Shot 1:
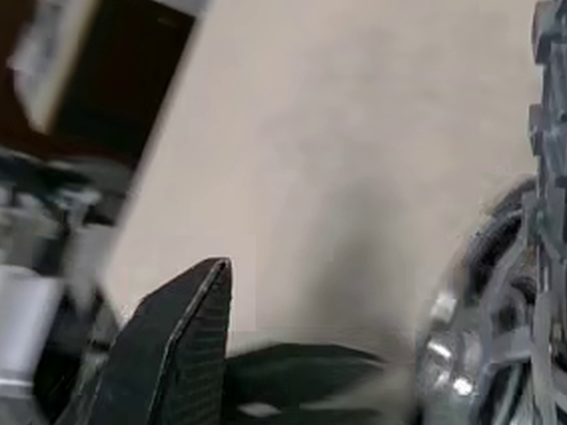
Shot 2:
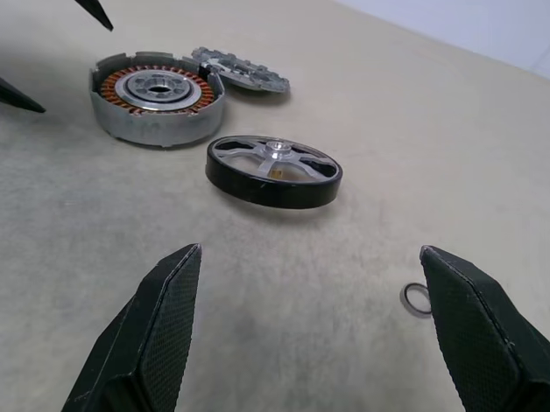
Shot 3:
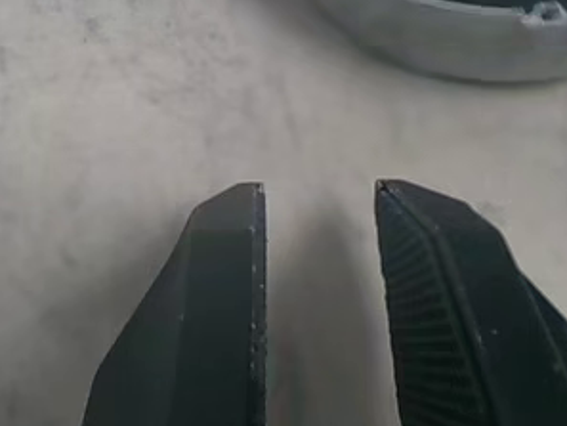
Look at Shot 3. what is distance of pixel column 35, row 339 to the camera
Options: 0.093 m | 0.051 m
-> 0.093 m
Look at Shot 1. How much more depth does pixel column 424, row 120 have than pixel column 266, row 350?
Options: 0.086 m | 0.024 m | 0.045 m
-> 0.045 m
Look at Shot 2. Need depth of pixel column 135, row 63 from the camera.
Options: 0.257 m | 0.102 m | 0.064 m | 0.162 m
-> 0.257 m
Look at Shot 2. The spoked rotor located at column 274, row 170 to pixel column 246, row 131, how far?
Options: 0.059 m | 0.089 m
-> 0.089 m
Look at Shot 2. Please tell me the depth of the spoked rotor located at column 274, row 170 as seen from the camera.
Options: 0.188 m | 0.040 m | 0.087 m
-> 0.188 m
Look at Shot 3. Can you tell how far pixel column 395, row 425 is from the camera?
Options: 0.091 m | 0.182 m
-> 0.091 m
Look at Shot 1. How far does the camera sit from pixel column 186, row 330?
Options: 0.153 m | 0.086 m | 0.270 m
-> 0.086 m
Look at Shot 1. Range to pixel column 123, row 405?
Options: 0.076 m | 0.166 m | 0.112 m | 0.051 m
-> 0.076 m
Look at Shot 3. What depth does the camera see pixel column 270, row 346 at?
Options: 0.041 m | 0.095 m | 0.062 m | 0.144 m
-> 0.095 m
